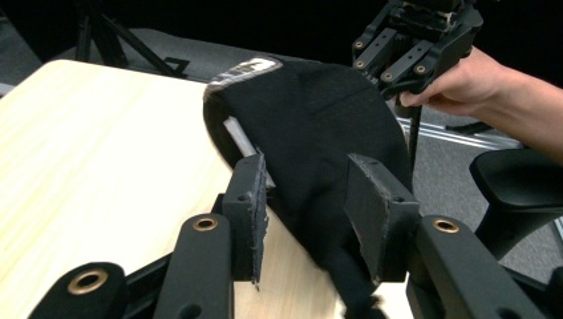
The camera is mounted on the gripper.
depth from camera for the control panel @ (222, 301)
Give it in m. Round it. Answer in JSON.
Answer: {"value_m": null}
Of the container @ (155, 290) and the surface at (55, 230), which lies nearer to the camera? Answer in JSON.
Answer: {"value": null}
In this picture, how far from the camera is the surface at (321, 282)? Give it in m. Round it. Answer in JSON.
Answer: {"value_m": 0.30}
At which pixel can you see the black chair seat, and how far away, in m? Answer in JSON.
Answer: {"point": [518, 185], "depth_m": 0.37}
Estimate depth: the surface at (343, 25). Give it in m. Round it. Answer in JSON.
Answer: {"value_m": 1.22}
